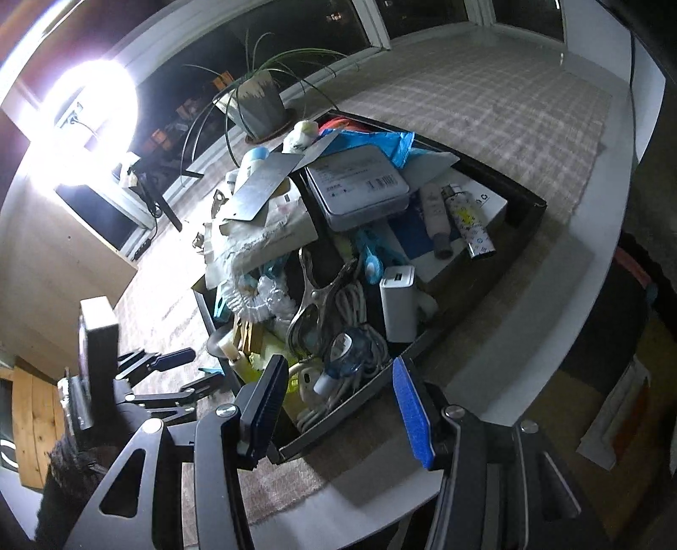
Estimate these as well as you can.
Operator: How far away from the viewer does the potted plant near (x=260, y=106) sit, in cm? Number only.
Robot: 39.4
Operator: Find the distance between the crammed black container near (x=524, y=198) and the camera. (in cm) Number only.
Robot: 17.8
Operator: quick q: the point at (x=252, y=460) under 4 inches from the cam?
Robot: yes
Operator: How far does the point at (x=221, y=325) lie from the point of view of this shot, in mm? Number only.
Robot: 243
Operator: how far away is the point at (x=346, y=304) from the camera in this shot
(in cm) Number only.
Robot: 19.0
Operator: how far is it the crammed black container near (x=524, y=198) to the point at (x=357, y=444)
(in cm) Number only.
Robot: 26.0
